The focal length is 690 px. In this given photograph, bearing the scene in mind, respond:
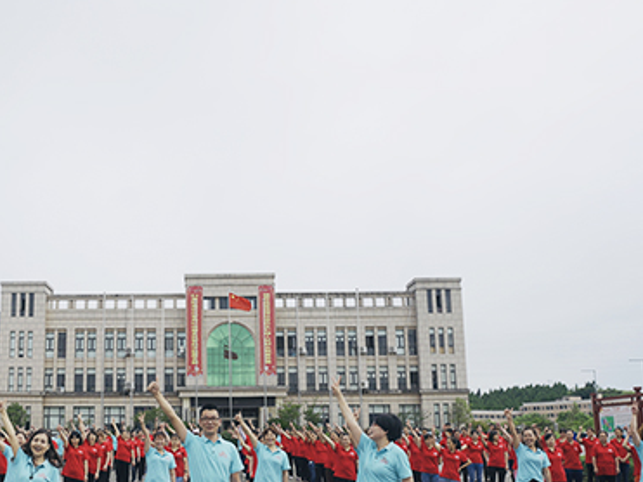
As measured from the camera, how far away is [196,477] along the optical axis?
6334 mm

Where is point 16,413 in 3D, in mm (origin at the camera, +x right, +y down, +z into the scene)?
(-31016, 17531, 65127)

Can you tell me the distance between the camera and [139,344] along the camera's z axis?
236 feet

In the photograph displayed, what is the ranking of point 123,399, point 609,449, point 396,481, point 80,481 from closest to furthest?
point 396,481 < point 80,481 < point 609,449 < point 123,399

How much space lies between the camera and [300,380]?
71.7 meters

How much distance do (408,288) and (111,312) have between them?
108ft

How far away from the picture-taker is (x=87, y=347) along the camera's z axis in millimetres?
71090

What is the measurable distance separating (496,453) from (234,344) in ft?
179

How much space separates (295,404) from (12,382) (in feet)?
100.0

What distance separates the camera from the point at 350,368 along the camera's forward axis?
245 ft

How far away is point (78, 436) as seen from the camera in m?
14.2

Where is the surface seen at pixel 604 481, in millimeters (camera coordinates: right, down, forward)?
(6936, 6032, 17455)

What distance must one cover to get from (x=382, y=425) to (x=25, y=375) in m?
71.4

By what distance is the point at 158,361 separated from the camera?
71321mm

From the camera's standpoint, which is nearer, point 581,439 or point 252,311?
point 581,439

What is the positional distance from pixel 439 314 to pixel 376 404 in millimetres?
12128

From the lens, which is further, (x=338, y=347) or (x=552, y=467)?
(x=338, y=347)

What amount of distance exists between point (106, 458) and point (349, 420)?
42.8ft

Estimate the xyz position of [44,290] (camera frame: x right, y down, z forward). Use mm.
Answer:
(-30364, 5447, 71630)

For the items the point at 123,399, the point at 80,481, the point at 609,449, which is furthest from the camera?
the point at 123,399

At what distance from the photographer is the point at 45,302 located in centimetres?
7164

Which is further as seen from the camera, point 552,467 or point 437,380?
point 437,380

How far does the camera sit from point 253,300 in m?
71.7
